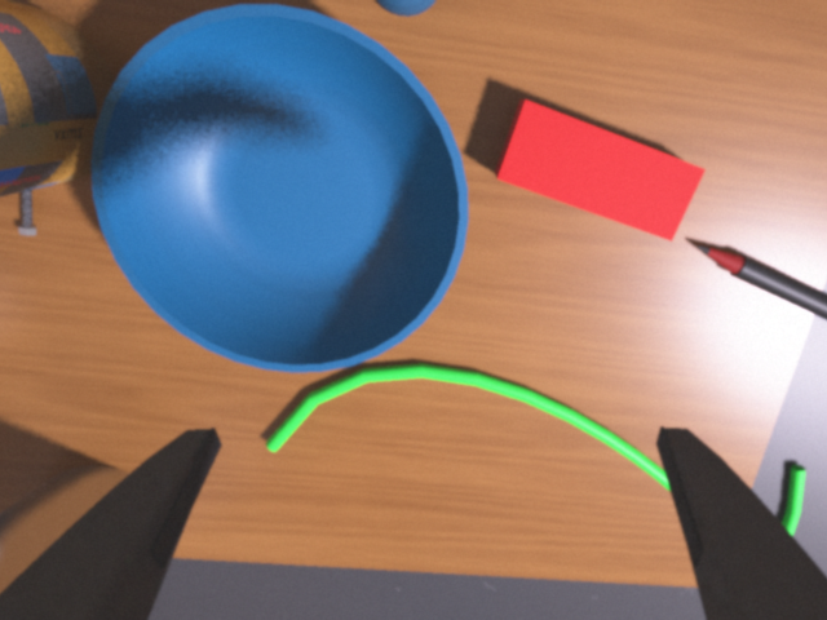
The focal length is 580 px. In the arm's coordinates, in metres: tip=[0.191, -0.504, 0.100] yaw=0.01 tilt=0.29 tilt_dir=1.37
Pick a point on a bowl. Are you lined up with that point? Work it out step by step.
Bowl: at (279, 187)
Going straight down, the gripper lands at: (443, 274)
Offset right in the picture ≈ -0.057 m
Offset up in the picture ≈ 0.035 m
Picture right, in the arm's axes = (cos(yaw), sin(yaw)) = (cos(0.01), sin(0.01)) = (1.000, 0.010)
Picture up, in the arm's axes = (-sin(yaw), cos(yaw)) = (-0.010, 1.000)
Move = offset right · picture right + offset up · picture up = -0.057 · (1.000, 0.010) + 0.035 · (-0.010, 1.000) = (-0.057, 0.034) m
Goal = tip + move = (0.191, -0.504) + (-0.057, 0.034) = (0.134, -0.470) m
Length of the move = √((-0.057)² + 0.034²) = 0.066 m
Lined up (within 0.02 m)? 0.066 ≥ 0.02, so no
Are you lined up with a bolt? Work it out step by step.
Bolt: at (27, 215)
Going straight down, the gripper lands at: (443, 274)
Offset right in the picture ≈ -0.145 m
Offset up in the picture ≈ 0.026 m
Picture right, in the arm's axes = (cos(yaw), sin(yaw)) = (cos(0.01), sin(0.01)) = (1.000, 0.010)
Picture up, in the arm's axes = (-sin(yaw), cos(yaw)) = (-0.010, 1.000)
Move = offset right · picture right + offset up · picture up = -0.145 · (1.000, 0.010) + 0.026 · (-0.010, 1.000) = (-0.145, 0.025) m
Goal = tip + move = (0.191, -0.504) + (-0.145, 0.025) = (0.046, -0.479) m
Length of the move = √((-0.145)² + 0.025²) = 0.147 m
Lined up (within 0.02 m)? 0.147 ≥ 0.02, so no
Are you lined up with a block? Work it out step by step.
Block: at (597, 171)
Going straight down, the gripper lands at: (443, 274)
Offset right in the picture ≈ 0.054 m
Offset up in the picture ≈ 0.041 m
Picture right, in the arm's axes = (cos(yaw), sin(yaw)) = (cos(0.01), sin(0.01)) = (1.000, 0.010)
Picture up, in the arm's axes = (-sin(yaw), cos(yaw)) = (-0.010, 1.000)
Move = offset right · picture right + offset up · picture up = 0.054 · (1.000, 0.010) + 0.041 · (-0.010, 1.000) = (0.054, 0.042) m
Goal = tip + move = (0.191, -0.504) + (0.054, 0.042) = (0.245, -0.462) m
Length of the move = √(0.054² + 0.042²) = 0.068 m
Lined up (within 0.02 m)? 0.068 ≥ 0.02, so no
